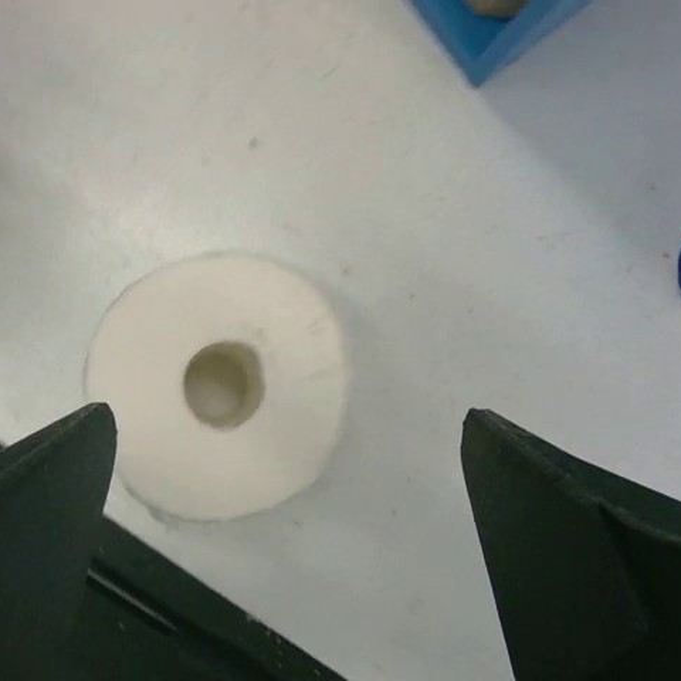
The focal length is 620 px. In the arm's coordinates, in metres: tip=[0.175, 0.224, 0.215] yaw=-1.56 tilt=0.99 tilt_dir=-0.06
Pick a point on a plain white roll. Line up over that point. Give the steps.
Plain white roll: at (217, 362)
Spot straight below the gripper: (263, 412)
Offset right in the image ≈ -0.020 m
Offset up in the image ≈ 0.021 m
Image right, in the arm's axes = (cos(yaw), sin(yaw)) = (cos(-1.56), sin(-1.56)) = (0.011, -1.000)
Image up, in the arm's axes = (-sin(yaw), cos(yaw)) = (1.000, 0.011)
Move = offset right × image right + offset up × image up = -0.020 × (0.011, -1.000) + 0.021 × (1.000, 0.011) = (0.021, 0.020) m
Goal = tip + move = (0.175, 0.224) + (0.021, 0.020) = (0.196, 0.244) m
Length of the move = √(0.021² + 0.020²) = 0.029 m
Lined up before moving (within 0.02 m)? 0.029 ≥ 0.02, so no
